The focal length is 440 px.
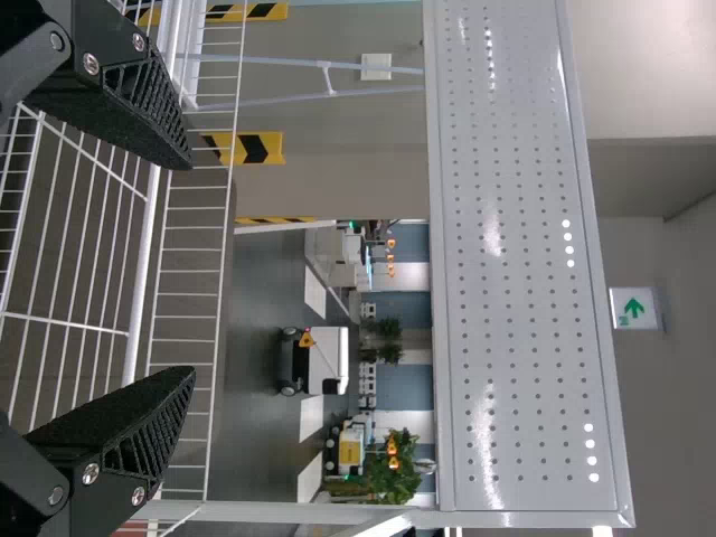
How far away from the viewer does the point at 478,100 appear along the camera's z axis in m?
0.553

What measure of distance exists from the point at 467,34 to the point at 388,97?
118.0 centimetres

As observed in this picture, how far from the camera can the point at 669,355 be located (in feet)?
7.430

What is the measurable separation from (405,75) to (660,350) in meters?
1.905

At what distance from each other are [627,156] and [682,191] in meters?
0.527

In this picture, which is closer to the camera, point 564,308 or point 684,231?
point 564,308

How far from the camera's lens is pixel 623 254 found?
236.6cm

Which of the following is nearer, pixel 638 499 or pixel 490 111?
pixel 490 111

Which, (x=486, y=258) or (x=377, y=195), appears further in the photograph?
(x=377, y=195)

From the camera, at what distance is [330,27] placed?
1.810 metres

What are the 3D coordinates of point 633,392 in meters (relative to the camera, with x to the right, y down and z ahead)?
(1.396, 0.653, 2.253)

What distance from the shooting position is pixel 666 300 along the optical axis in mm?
2313

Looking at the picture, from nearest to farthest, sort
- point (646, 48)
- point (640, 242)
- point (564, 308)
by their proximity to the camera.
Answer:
point (564, 308), point (646, 48), point (640, 242)

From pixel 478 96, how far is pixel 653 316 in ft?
7.537

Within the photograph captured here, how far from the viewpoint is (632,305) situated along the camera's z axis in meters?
2.347

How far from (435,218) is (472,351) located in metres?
0.157

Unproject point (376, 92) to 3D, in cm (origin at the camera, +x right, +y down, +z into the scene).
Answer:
(4.7, -61.0, 154.3)

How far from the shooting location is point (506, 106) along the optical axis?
0.550 metres

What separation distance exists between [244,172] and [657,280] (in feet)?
7.196

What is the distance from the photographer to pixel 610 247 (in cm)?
237.3

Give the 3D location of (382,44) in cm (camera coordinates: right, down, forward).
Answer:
(7.7, -89.7, 177.1)

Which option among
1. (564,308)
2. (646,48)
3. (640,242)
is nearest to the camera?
(564,308)

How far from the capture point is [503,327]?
1.586 feet
